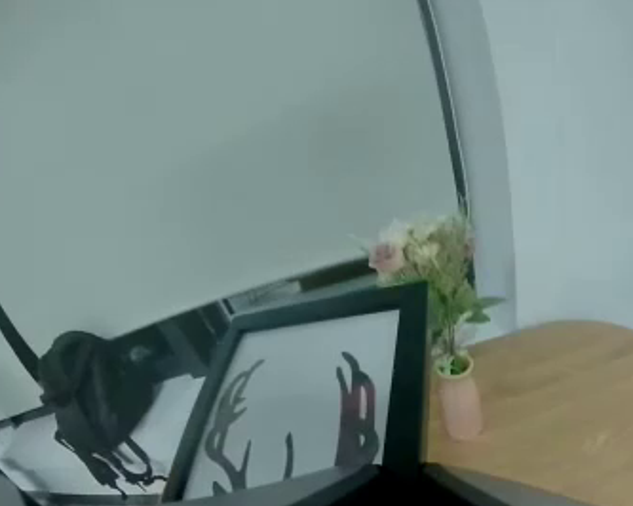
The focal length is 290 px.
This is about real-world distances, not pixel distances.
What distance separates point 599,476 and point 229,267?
824mm

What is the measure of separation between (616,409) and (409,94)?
27.80 inches

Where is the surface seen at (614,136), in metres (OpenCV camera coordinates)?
(0.517, -0.261, 0.350)

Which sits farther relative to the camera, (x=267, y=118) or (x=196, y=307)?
(x=196, y=307)

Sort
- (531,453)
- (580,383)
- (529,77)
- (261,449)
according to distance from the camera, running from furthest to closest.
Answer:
1. (529,77)
2. (580,383)
3. (531,453)
4. (261,449)

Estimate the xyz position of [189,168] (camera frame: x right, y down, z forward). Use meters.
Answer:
(-0.303, -0.203, 0.703)

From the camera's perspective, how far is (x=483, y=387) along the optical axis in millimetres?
360

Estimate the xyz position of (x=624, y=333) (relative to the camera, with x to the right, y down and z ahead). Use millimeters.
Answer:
(546, 117, 312)

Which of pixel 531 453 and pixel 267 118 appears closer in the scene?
pixel 531 453

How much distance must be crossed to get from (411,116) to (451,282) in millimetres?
474

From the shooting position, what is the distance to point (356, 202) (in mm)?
668

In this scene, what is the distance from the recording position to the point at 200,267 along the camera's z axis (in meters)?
0.758

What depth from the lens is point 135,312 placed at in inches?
32.68

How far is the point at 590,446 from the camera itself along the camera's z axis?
191 mm

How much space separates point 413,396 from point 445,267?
199 millimetres

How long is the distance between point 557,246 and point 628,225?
18.7cm

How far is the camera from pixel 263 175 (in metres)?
0.683

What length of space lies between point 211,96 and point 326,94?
0.254m

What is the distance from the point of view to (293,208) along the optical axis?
27.25 inches

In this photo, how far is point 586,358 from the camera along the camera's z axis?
31.0 centimetres

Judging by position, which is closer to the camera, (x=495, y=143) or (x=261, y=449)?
(x=261, y=449)

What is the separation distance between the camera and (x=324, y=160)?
2.154 feet

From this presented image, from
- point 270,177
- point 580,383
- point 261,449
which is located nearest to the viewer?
point 261,449
